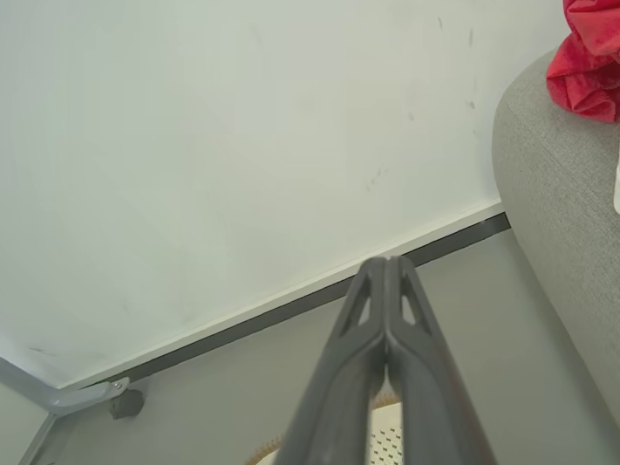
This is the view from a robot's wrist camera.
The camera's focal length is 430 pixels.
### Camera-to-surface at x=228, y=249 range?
The surface at x=228, y=249 sits about 811 mm away.

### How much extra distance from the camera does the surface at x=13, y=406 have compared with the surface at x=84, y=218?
The surface at x=13, y=406 sits 135 mm further back.

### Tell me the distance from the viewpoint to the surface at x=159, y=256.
Approximately 835 mm.

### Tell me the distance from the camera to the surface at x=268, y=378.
About 808 mm.

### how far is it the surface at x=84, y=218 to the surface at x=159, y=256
I'd say 131 mm.

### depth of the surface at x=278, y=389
About 770 mm.

